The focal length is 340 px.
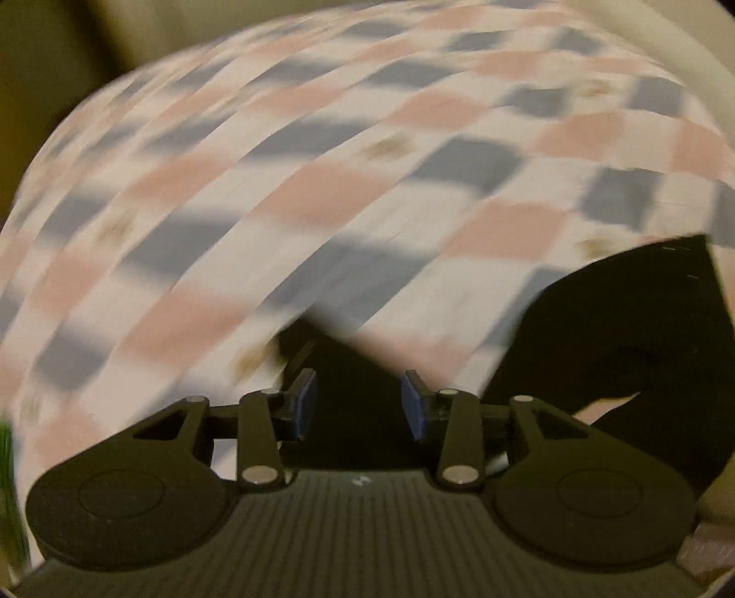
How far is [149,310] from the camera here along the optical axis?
1.360 ft

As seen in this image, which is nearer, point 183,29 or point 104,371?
point 104,371

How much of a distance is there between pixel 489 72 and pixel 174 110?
0.701 m

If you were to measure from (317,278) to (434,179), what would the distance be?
0.740ft

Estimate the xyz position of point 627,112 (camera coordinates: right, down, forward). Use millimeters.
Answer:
(486, -334, 417)

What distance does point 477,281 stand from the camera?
15.78 inches

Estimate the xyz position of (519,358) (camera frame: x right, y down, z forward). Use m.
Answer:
(0.173, 0.069, 0.343)

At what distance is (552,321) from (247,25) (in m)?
1.993

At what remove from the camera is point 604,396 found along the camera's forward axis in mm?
316

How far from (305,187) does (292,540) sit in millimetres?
480

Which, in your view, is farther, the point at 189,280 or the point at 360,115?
the point at 360,115

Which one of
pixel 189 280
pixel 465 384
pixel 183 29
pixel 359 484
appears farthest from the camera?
pixel 183 29

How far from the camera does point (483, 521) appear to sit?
1.87 inches

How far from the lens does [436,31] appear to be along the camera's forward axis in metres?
0.687

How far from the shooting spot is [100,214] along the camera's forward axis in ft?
1.531

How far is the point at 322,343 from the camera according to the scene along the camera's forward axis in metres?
0.376

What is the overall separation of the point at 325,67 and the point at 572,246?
2.000 ft

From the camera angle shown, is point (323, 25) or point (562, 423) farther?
point (323, 25)

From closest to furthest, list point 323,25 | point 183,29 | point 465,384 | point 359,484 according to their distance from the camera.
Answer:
point 359,484, point 465,384, point 323,25, point 183,29

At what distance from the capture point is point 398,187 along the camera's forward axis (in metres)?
0.473

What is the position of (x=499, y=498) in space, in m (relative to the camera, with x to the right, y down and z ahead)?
(0.026, 0.038, 0.052)

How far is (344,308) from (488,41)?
2.517 ft

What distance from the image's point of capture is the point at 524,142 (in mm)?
504
